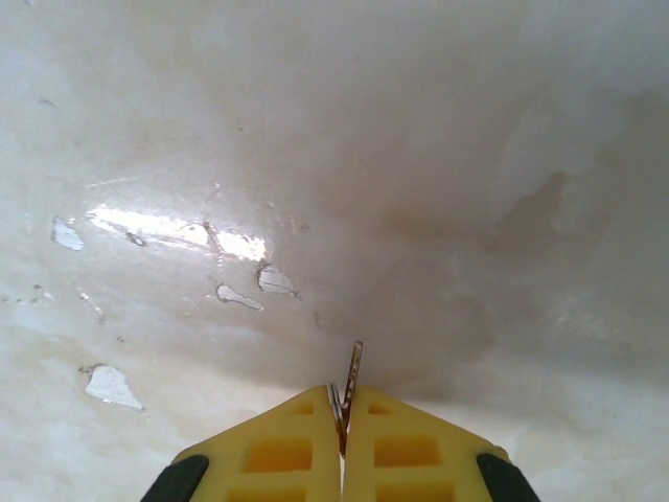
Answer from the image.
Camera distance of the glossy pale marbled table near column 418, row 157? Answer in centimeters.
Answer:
Depth: 7.7 cm.
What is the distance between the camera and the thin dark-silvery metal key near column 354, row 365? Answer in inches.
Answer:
It's roughly 3.8 in from the lens.
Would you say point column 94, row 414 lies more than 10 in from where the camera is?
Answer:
no
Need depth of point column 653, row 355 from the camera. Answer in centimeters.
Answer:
It's about 8.8 cm away.
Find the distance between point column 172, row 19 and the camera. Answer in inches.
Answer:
Somewhere near 2.8 in.
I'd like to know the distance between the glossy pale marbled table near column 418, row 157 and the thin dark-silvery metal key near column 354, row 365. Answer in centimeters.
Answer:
Best guess: 5.0 cm.
